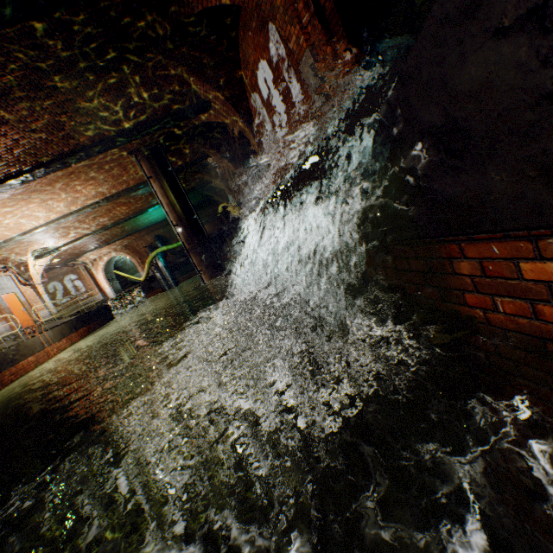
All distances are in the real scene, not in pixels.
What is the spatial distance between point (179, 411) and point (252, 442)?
5364mm

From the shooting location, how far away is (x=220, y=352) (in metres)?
15.4

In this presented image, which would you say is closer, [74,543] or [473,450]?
[473,450]

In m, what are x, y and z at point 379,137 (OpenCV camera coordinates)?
(0.53, -0.71, 1.41)

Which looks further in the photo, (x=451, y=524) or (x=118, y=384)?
(x=118, y=384)

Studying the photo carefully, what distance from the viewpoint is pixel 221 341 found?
17.5 meters

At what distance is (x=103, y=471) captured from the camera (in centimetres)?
928

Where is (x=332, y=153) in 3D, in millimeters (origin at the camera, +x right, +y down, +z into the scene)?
(1023, -2260, 5074)

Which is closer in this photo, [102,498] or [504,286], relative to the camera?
[504,286]

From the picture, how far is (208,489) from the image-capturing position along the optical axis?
6863 millimetres

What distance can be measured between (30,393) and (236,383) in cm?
793

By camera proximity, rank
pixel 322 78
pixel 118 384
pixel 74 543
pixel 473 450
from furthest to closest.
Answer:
pixel 118 384, pixel 74 543, pixel 322 78, pixel 473 450

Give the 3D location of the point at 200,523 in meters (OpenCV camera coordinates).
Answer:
(-1.64, 5.30, 5.94)

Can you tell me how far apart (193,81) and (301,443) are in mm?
10248

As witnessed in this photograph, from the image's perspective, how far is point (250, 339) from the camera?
1268 centimetres

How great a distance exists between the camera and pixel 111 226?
59.1 feet

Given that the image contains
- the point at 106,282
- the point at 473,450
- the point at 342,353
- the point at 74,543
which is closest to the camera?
the point at 473,450

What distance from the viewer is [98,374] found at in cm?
1545

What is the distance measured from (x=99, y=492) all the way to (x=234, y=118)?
500 inches

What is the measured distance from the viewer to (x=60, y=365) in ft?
41.8

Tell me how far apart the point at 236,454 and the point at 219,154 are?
1262 centimetres

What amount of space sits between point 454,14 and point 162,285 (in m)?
26.8

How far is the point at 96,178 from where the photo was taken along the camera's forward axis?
11625 mm
